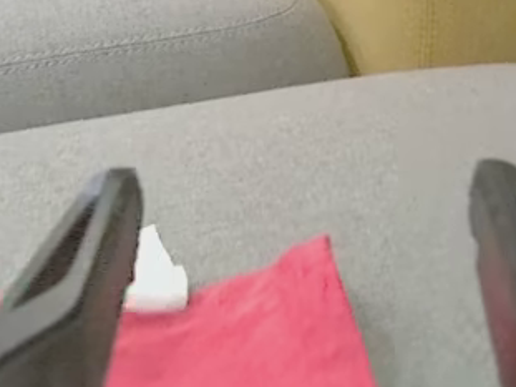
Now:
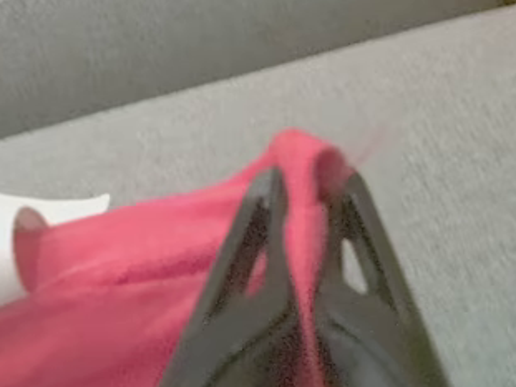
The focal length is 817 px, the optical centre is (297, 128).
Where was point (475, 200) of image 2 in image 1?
[322, 141]
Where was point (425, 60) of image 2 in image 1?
[294, 89]
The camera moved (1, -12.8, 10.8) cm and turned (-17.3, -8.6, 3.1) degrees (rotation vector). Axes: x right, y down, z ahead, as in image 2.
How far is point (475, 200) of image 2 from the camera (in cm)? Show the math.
In image 1: (322, 141)
Lens distortion: small
Without the rotation = (322, 141) rotated by (17.3, 8.6, -3.1) degrees = (445, -120)
Shift in y = -120 - 200 = -320 px
Pixels from centre = -120 - 128 = -248 px
Depth = (focal length * move down - pixels from centre * move ahead) / shift = (817 * (-12.8) - (-248) * 10.8) / (-320) = (-10457.6 - (-2678.4)) / (-320) = -7779.2 / (-320) = 24.3 cm
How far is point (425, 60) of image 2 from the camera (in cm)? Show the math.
In image 1: (294, 89)
Lens distortion: small
Without the rotation = (294, 89) rotated by (17.3, 8.6, -3.1) degrees = (413, -175)
Shift in y = -175 - 60 = -235 px
Pixels from centre = -175 - 128 = -303 px
Depth = (focal length * move down - pixels from centre * move ahead) / shift = (817 * (-12.8) - (-303) * 10.8) / (-235) = (-10457.6 - (-3272.4)) / (-235) = -7185.2 / (-235) = 30.6 cm
